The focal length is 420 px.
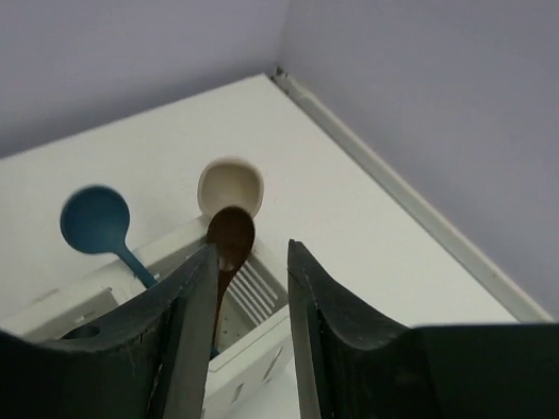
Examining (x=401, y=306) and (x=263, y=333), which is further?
(x=401, y=306)

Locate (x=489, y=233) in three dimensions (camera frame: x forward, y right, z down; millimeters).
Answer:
(495, 244, 28)

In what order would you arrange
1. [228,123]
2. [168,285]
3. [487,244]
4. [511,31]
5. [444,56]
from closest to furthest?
[168,285] → [511,31] → [444,56] → [487,244] → [228,123]

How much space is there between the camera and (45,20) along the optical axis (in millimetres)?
405

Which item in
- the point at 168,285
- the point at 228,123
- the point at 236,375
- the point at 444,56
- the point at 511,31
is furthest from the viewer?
the point at 228,123

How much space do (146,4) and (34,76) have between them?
145 mm

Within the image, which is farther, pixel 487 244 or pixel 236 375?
pixel 487 244

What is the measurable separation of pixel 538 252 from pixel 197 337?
458 mm

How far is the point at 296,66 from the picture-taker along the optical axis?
2.103 ft

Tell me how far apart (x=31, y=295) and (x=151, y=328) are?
1.188 feet

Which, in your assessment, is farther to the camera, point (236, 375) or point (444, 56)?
point (444, 56)

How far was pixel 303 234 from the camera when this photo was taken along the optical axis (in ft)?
1.53

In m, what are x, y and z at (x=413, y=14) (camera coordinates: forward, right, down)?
(0.456, 0.147, -0.214)

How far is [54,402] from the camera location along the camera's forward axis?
4.3 centimetres

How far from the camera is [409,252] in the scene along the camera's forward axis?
1.571 ft

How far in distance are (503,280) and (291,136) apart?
308 millimetres

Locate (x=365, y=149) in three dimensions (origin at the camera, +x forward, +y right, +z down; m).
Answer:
(0.582, 0.118, -0.083)

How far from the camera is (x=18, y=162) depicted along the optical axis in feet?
1.48

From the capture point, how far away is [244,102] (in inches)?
22.78

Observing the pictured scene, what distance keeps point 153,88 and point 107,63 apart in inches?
3.11

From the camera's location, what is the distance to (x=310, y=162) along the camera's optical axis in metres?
0.54

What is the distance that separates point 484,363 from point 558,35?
425 mm

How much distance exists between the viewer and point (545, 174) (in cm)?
41.5
